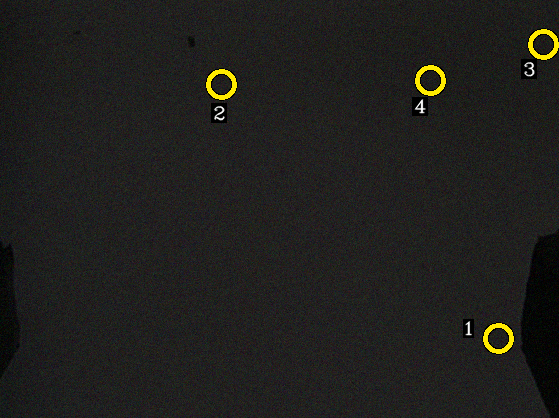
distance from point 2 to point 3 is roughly 7.4 inches
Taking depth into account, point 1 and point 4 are 5.6 inches apart.
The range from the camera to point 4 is 15.2 inches.
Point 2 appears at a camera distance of 14.6 inches.
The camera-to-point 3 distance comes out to 15.8 inches.
